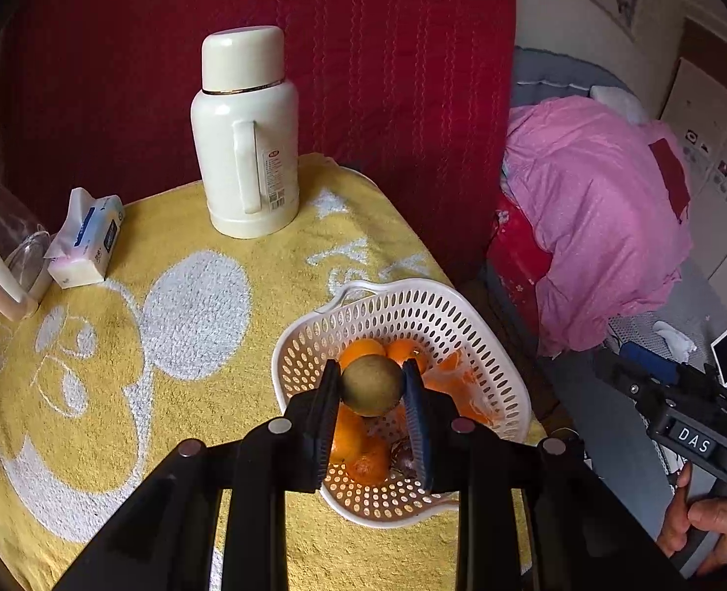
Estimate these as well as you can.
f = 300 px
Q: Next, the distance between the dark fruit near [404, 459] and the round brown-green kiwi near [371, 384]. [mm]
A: 119 mm
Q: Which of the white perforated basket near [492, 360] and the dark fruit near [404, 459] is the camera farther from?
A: the white perforated basket
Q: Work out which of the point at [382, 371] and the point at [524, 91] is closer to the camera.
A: the point at [382, 371]
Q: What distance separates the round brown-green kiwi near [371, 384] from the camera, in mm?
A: 106 mm
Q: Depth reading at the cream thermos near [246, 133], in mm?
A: 225 mm
